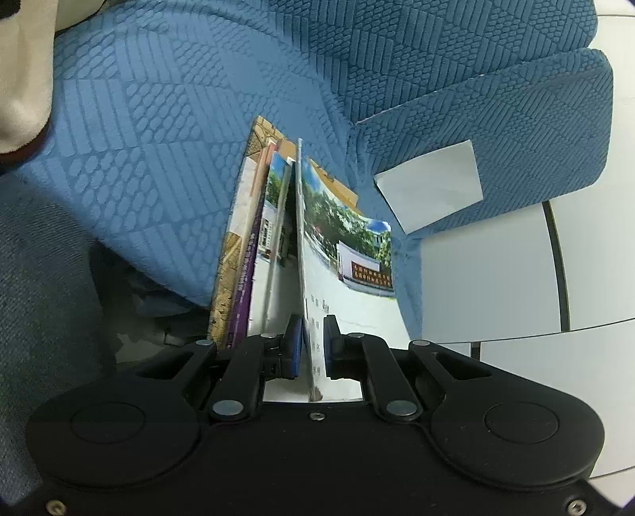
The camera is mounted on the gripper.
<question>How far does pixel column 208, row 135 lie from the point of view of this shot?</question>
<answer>24.9 centimetres</answer>
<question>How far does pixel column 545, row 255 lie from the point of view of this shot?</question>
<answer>56.8 centimetres</answer>
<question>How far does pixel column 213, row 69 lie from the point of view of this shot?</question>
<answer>26.4 centimetres</answer>
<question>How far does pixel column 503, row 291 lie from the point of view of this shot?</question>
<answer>62.0 centimetres</answer>
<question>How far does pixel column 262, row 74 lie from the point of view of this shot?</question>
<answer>32.8 centimetres</answer>
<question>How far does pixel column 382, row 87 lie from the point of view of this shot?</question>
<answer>43.3 centimetres</answer>
